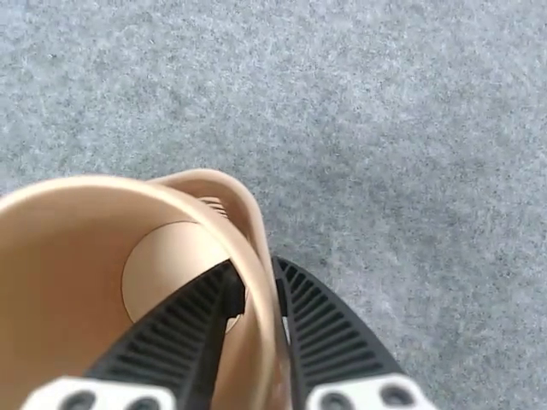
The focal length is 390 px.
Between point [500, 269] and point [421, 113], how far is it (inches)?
Just about 4.7 inches.

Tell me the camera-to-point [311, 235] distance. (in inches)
It's 10.2 inches away.

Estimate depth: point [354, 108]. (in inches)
Looks like 10.5 inches.

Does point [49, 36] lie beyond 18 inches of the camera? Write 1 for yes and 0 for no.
0

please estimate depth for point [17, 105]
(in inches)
10.3 inches or so.

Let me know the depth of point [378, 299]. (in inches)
10.2 inches from the camera.

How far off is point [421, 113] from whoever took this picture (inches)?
10.6 inches.

